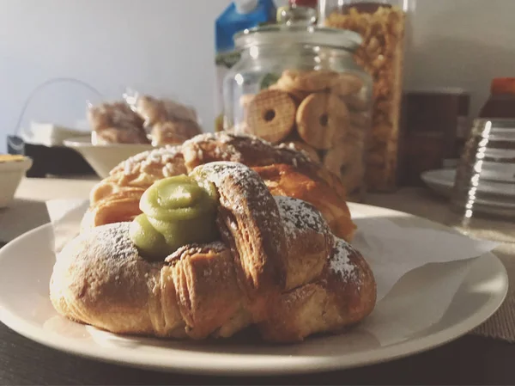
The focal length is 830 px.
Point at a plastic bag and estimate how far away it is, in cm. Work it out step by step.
Location: (142, 120)
Endpoints: (87, 119), (198, 122)
Apparent size = √((198 − 87)² + (122 − 119)²) = 111 px
True size ≈ 12.3 cm
Depth = focal length × true size / apparent size = 830 × 12.3 / 111 = 92.0 cm
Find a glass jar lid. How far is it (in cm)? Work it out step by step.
Location: (298, 36)
Endpoints: (234, 36), (361, 38)
Apparent size = √((361 − 234)² + (38 − 36)²) = 127 px
True size ≈ 11.7 cm
Depth = focal length × true size / apparent size = 830 × 11.7 / 127 = 76.5 cm
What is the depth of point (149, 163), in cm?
58.0
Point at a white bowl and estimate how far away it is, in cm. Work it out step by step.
Location: (105, 153)
Endpoints: (64, 145), (153, 148)
Apparent size = √((153 − 64)² + (148 − 145)²) = 89 px
True size ≈ 8.8 cm
Depth = focal length × true size / apparent size = 830 × 8.8 / 89 = 82.1 cm
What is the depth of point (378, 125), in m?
0.873
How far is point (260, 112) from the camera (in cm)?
76.0
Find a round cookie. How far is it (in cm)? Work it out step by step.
Location: (308, 80)
Endpoints: (278, 81), (336, 77)
Apparent size = √((336 − 278)² + (81 − 77)²) = 58 px
True size ≈ 5.2 cm
Depth = focal length × true size / apparent size = 830 × 5.2 / 58 = 74.4 cm
